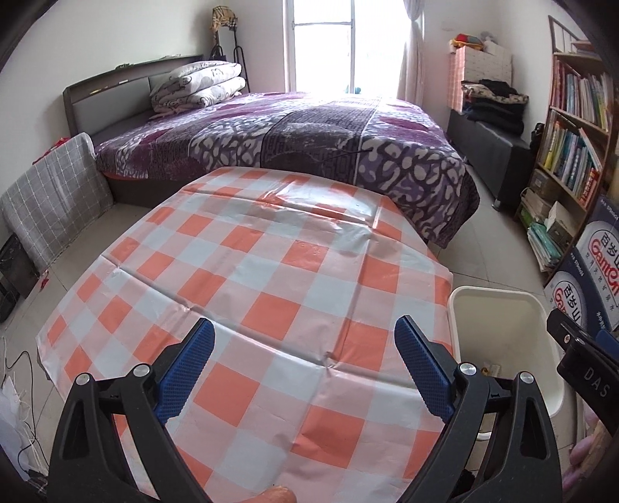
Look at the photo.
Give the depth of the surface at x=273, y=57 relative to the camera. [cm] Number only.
194.0
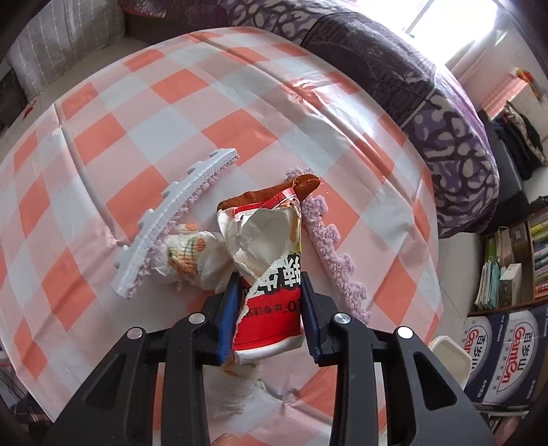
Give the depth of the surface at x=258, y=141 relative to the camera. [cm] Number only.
19.3
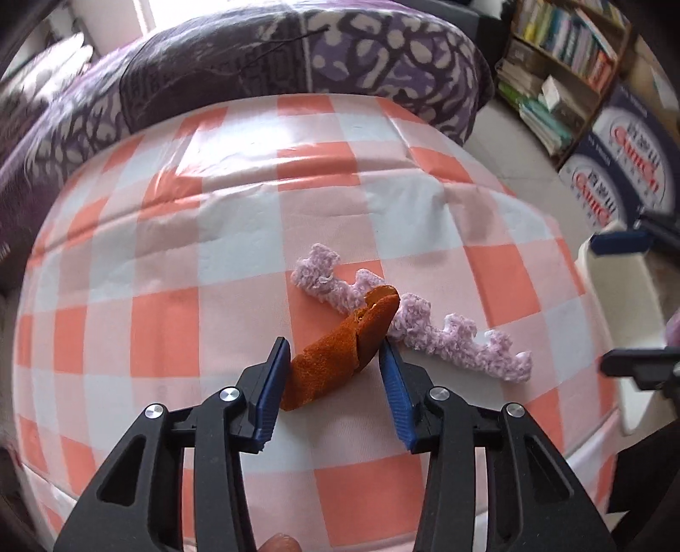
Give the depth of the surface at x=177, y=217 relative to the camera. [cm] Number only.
15.6
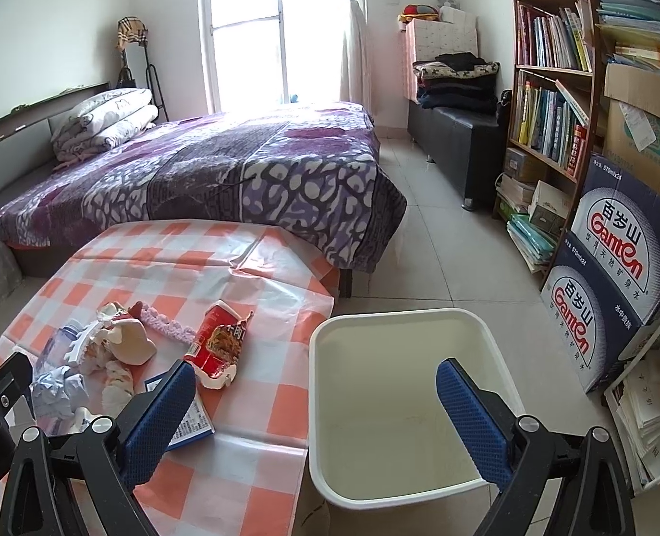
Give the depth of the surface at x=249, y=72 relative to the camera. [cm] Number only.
218.6
